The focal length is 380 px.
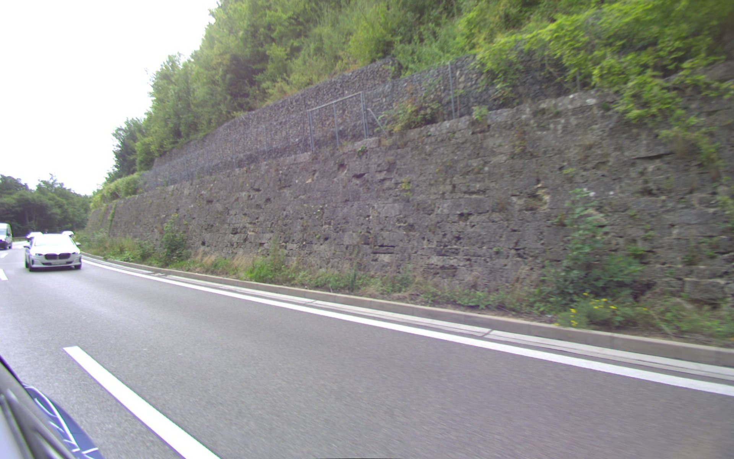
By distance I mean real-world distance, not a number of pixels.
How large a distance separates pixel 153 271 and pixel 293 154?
7.65 meters

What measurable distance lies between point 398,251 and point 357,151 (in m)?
3.22

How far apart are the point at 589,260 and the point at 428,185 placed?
143 inches

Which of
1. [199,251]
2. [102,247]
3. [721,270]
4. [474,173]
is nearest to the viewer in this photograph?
[721,270]

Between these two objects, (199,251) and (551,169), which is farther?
(199,251)

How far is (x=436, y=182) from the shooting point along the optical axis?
328 inches

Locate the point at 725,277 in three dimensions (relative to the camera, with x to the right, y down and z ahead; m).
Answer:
(4.75, 0.63, 4.97)

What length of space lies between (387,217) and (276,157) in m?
6.82

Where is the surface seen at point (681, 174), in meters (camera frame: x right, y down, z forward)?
(4.65, -0.76, 5.54)

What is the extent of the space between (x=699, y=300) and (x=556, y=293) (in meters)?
1.71

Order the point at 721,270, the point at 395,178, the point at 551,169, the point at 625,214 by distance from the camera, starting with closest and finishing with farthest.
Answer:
the point at 721,270 → the point at 625,214 → the point at 551,169 → the point at 395,178

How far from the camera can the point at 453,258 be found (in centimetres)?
758

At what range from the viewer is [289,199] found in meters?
11.8

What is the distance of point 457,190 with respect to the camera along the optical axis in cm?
794

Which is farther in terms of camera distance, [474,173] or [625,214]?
[474,173]

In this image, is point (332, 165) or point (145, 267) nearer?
point (332, 165)

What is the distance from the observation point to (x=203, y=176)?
727 inches

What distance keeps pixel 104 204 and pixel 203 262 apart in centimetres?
3060

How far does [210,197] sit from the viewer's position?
15.8 meters

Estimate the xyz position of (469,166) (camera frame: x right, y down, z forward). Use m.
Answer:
(2.22, -1.24, 7.83)

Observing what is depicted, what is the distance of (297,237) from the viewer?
11.0 m

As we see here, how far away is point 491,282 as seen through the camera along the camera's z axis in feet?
22.5

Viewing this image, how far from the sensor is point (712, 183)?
17.4 feet
